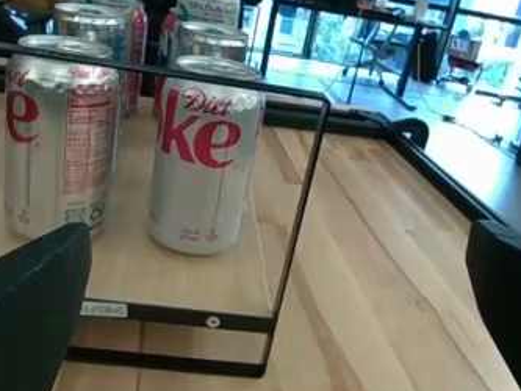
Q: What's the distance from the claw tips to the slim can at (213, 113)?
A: 20 centimetres
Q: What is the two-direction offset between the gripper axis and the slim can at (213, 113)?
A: left 3 centimetres, then down 2 centimetres
